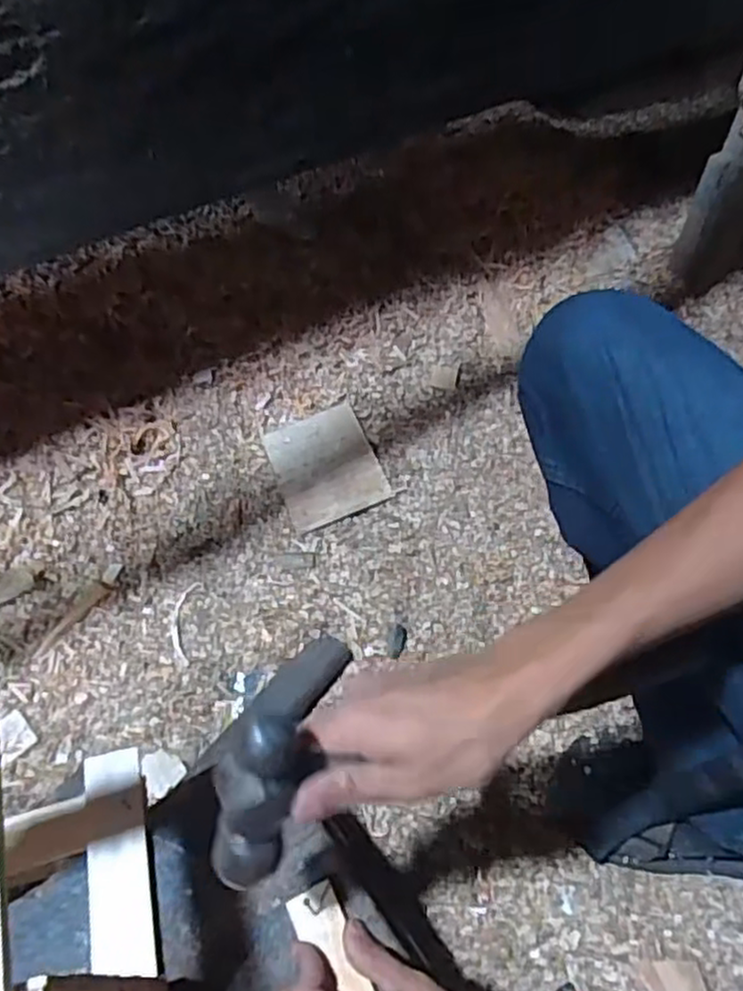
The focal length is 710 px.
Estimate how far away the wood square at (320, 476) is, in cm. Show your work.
Edges: (307, 418), (347, 517)
True span ≈ 11.3 cm
Span in the image = sqrt((347 - 307)^2 + (517 - 418)^2) = 107 px
Distance from the camera = focal length * true span / span in the image = 710 * 11.3 / 107 = 75.0 cm
